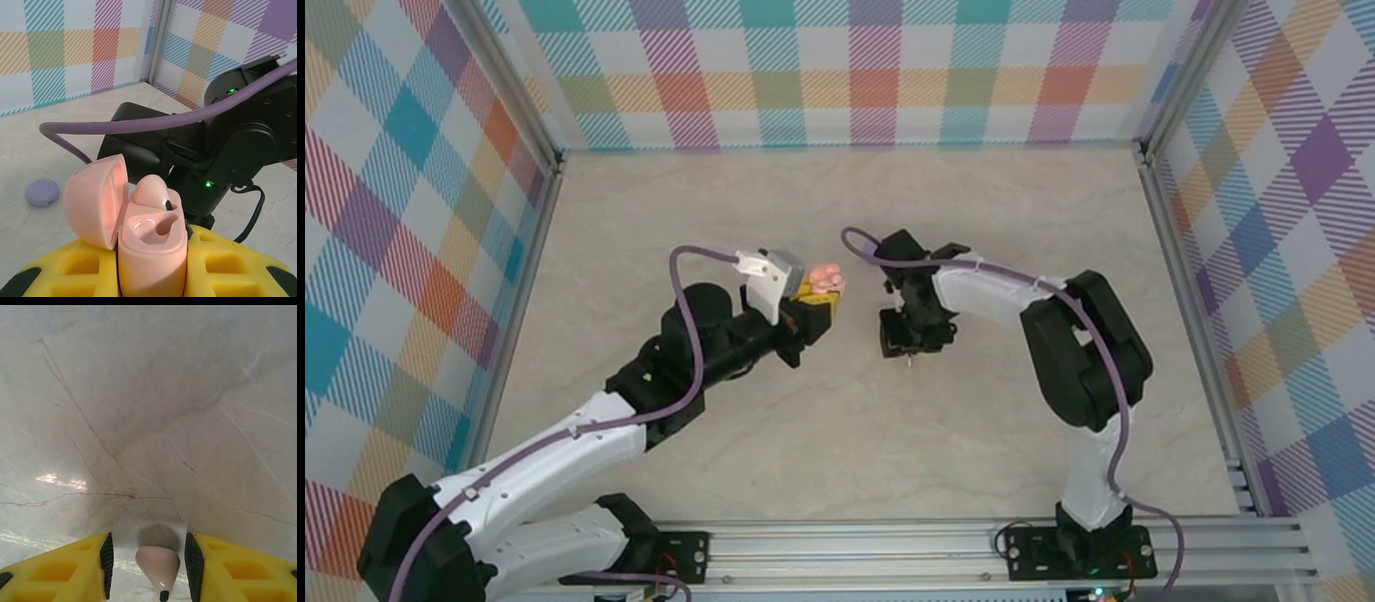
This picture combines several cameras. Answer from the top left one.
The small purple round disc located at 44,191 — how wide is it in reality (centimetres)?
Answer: Approx. 4.9 cm.
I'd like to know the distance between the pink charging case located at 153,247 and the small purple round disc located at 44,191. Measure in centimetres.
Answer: Approx. 36.4 cm.
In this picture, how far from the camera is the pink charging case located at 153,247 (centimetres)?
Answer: Approx. 6.5 cm.
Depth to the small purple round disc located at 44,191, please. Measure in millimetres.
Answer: Approx. 383 mm.
